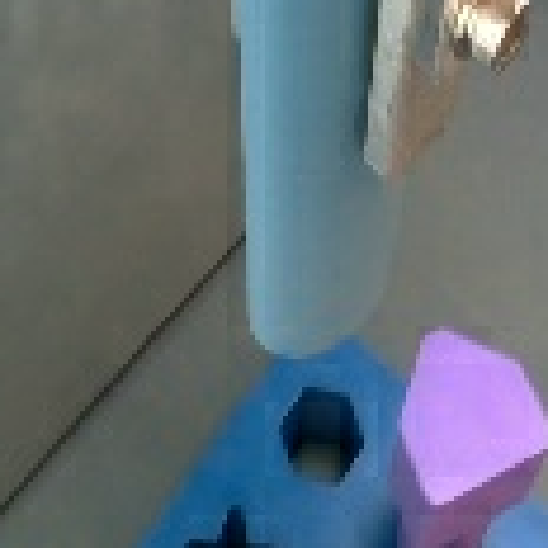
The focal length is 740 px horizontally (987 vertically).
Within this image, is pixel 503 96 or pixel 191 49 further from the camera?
pixel 503 96

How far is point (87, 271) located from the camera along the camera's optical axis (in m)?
0.445

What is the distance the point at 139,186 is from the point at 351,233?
1.019ft

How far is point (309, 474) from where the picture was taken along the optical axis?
42.8 centimetres

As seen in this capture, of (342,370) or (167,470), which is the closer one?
(342,370)

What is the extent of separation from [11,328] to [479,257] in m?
0.297

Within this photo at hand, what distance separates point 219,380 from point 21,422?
0.117 m

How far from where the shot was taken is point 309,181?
0.157m

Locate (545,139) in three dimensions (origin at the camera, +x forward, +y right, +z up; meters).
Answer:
(0.537, 0.200, 0.075)

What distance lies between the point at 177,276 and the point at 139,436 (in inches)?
3.14

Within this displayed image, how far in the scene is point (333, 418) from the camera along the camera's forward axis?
1.368ft

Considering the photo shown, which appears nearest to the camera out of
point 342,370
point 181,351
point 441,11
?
point 441,11

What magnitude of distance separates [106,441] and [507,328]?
254 mm

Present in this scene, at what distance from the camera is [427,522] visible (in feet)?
0.917

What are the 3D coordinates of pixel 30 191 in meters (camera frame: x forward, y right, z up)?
(0.426, -0.139, 0.036)

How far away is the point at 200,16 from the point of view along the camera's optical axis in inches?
18.76

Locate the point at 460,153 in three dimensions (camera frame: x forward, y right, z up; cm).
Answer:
(53.4, 13.6, 6.6)

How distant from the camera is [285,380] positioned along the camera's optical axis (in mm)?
404

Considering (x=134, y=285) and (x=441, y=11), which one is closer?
(x=441, y=11)

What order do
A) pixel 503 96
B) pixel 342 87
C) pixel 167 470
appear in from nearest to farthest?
1. pixel 342 87
2. pixel 167 470
3. pixel 503 96

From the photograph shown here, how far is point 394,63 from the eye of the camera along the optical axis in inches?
4.94

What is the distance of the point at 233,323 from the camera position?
480mm
